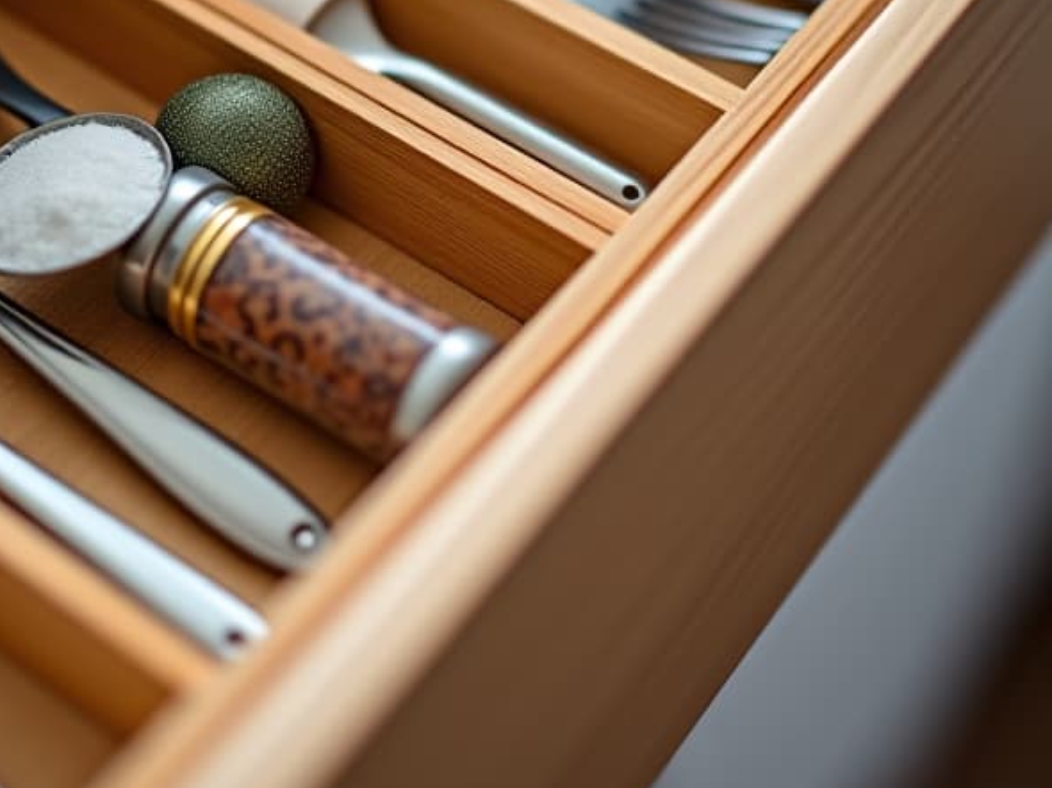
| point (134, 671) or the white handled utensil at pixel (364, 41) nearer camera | Point (134, 671) |
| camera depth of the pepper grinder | 71 centimetres |
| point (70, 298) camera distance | 75 centimetres |
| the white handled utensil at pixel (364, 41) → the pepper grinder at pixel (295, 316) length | 12 centimetres |
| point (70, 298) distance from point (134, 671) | 13 centimetres |
